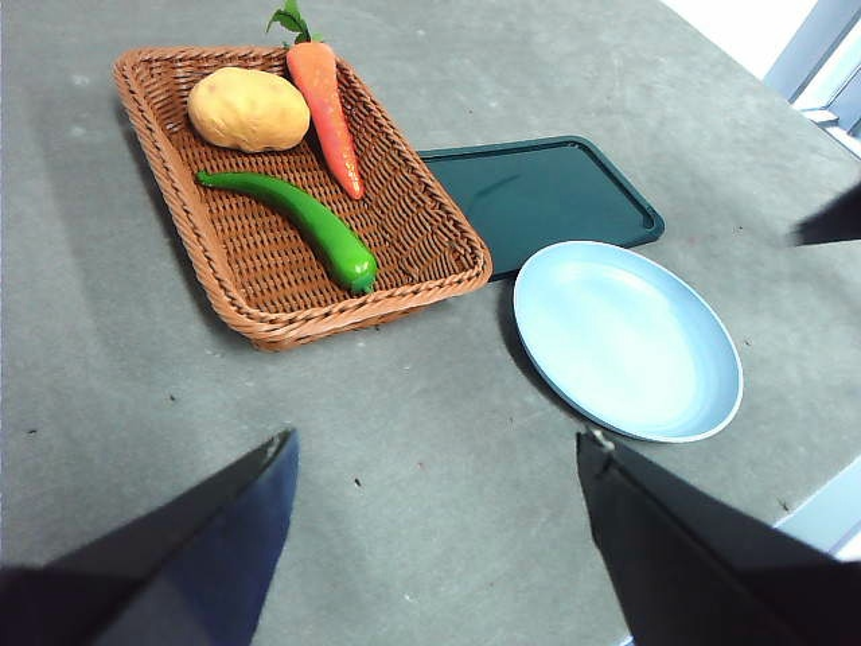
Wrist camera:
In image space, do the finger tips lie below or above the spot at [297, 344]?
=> below
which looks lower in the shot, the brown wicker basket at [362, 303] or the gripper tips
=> the gripper tips
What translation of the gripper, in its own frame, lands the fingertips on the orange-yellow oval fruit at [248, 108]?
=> left: 148mm, up: 61mm, forward: 394mm
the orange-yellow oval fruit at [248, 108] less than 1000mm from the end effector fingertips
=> yes
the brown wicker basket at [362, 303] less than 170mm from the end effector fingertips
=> no
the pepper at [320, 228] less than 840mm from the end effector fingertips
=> yes
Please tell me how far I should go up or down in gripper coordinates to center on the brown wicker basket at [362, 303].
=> down: 50mm
